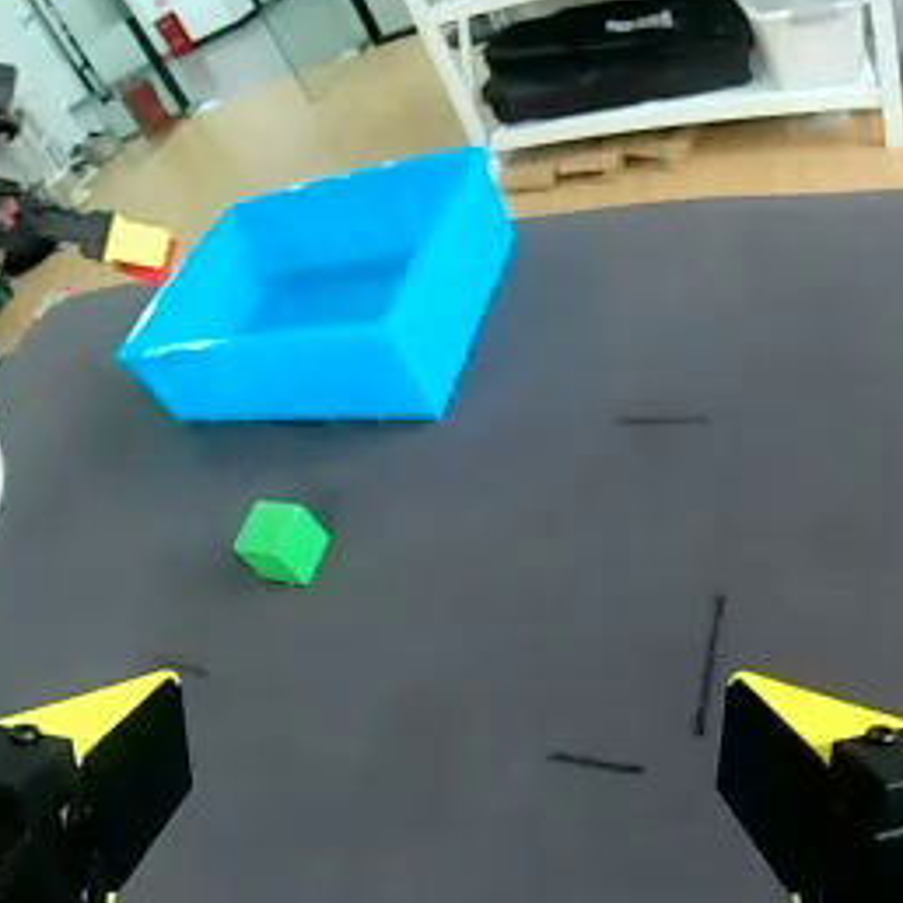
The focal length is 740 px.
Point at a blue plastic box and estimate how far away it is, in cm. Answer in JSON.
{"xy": [334, 295], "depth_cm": 52.7}
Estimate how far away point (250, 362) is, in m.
0.405
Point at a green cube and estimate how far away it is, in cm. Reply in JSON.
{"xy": [281, 540], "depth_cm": 34.8}
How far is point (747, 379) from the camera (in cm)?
34.1
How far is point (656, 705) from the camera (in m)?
0.259
